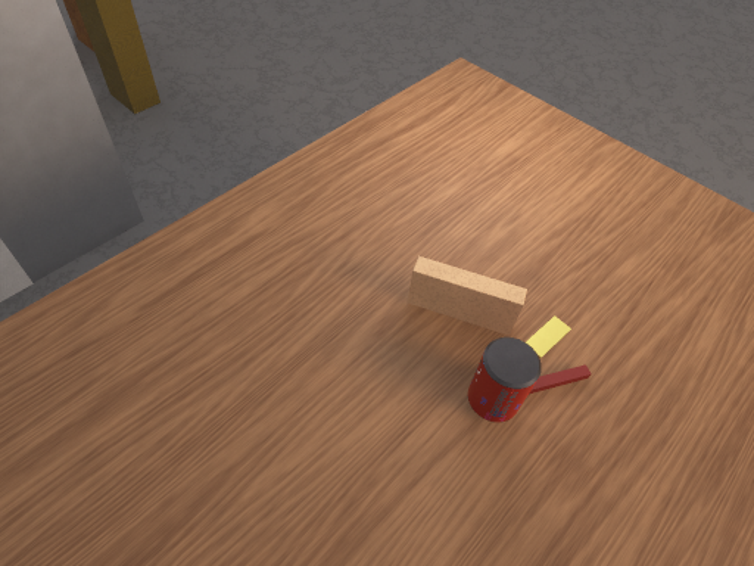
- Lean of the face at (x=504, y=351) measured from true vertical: 90 deg
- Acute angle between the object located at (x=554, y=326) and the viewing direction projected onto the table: 43 deg
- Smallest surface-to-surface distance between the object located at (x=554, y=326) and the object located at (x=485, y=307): 0.025 metres
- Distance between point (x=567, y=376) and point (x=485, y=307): 0.153 metres
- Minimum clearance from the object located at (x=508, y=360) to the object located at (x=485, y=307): 0.076 metres
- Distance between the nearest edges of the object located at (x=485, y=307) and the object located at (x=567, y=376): 0.081 metres
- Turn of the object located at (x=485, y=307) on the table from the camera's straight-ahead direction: 75 deg
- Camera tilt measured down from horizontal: 52 deg
